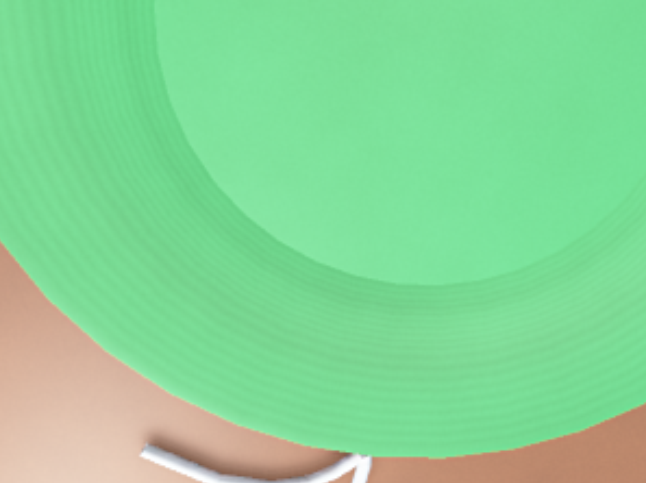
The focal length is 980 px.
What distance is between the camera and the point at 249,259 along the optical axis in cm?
22.3

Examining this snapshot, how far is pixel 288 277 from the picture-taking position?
225mm

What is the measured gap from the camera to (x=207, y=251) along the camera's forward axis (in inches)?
8.71

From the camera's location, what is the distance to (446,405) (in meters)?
0.230

